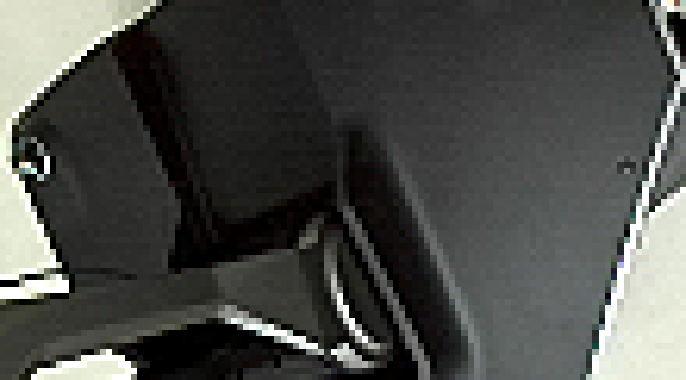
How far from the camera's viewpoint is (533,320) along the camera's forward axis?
1.368 ft

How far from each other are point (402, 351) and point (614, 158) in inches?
8.87

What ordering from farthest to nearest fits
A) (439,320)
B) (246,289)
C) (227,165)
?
(227,165)
(439,320)
(246,289)

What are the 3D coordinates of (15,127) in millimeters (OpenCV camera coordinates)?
(-379, -72, 640)

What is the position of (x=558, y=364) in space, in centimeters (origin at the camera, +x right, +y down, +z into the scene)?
(15.8, 12.9, 41.5)

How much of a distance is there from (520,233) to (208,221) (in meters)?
0.31

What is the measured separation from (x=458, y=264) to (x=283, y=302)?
141 millimetres

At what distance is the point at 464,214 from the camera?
42.4 cm

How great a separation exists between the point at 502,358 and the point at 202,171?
1.114ft

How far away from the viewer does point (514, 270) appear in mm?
417

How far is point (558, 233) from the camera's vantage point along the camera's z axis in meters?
0.40

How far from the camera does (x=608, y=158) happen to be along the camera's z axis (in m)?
0.38

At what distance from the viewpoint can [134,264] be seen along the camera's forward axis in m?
0.60

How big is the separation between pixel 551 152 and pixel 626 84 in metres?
0.06

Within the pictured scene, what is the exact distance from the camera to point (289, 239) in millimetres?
430

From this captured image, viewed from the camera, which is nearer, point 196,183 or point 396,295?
point 396,295

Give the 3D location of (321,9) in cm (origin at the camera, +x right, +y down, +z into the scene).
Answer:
(-1.7, -13.9, 44.2)

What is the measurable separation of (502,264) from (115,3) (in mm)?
719

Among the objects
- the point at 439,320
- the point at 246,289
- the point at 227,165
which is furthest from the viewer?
the point at 227,165

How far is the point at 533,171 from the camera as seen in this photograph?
403 mm

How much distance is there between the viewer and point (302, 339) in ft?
1.23

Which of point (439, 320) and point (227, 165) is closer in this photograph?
point (439, 320)

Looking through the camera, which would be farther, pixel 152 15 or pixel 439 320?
pixel 152 15
